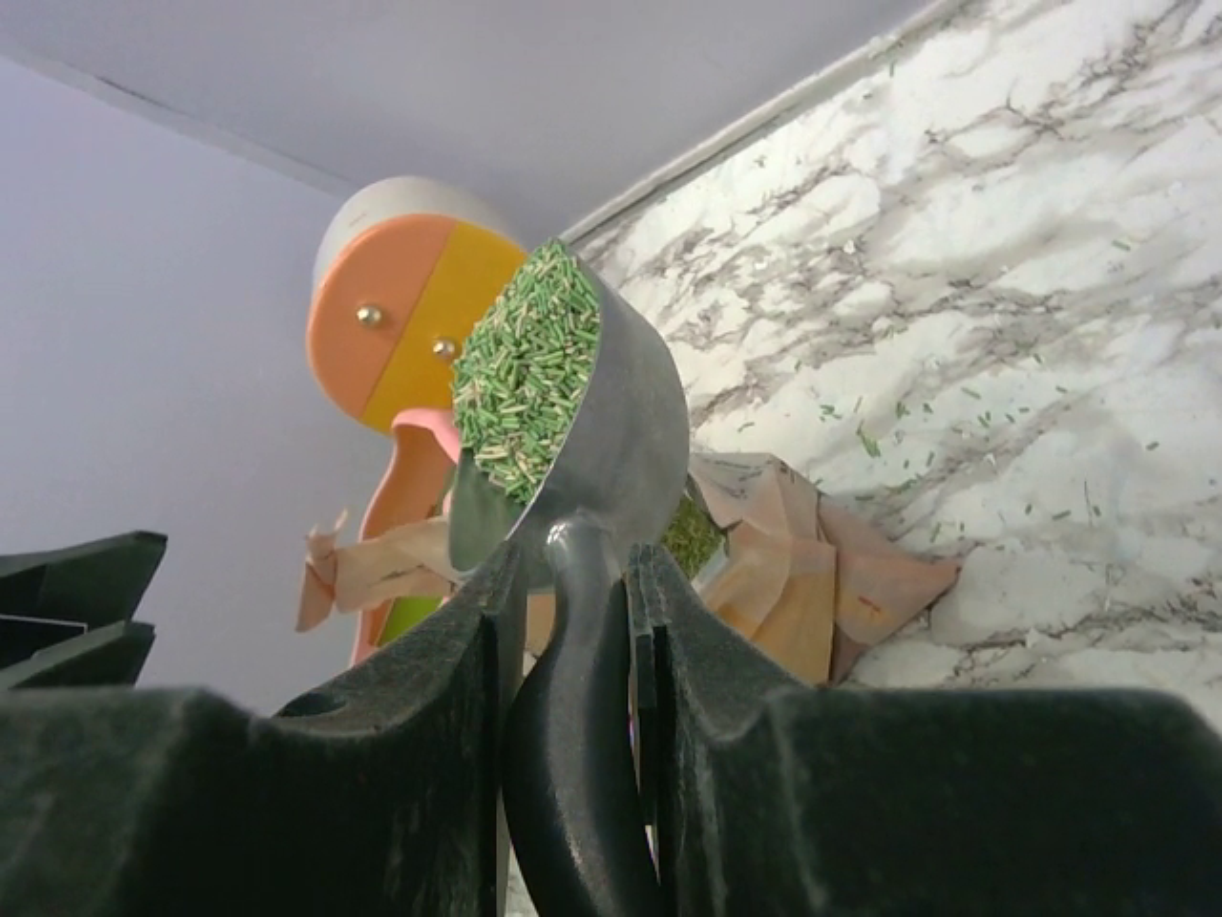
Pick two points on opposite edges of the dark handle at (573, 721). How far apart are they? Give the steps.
Actual size: about 1.7 cm
Edge pixels: (507, 729), (626, 715)
Size in the image = sqrt((626 - 507)^2 + (729 - 715)^2) = 120 px
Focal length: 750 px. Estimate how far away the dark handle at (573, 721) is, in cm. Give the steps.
Depth = focal length * actual size / size in the image = 750 * 1.7 / 120 = 10.6 cm
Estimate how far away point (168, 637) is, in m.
0.799
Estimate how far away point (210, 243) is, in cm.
85.1
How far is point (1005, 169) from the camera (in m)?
0.421
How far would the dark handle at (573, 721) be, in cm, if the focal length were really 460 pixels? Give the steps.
Depth = focal length * actual size / size in the image = 460 * 1.7 / 120 = 6.5 cm
